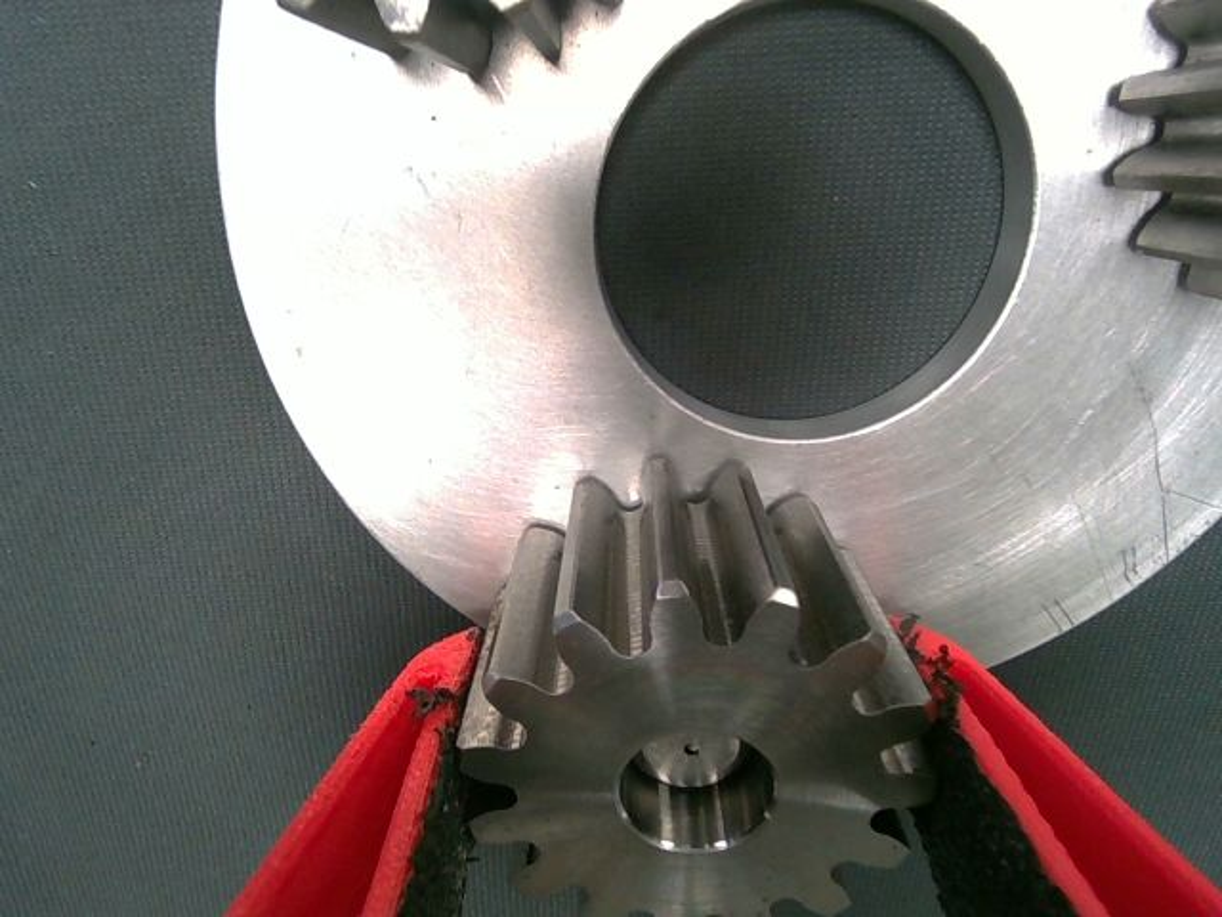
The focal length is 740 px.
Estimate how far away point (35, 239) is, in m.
0.093
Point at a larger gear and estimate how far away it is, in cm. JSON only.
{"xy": [697, 705], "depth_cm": 7.1}
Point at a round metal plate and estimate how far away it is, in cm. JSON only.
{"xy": [409, 205], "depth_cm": 8.2}
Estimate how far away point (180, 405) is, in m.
0.101
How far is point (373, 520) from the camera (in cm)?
9.8
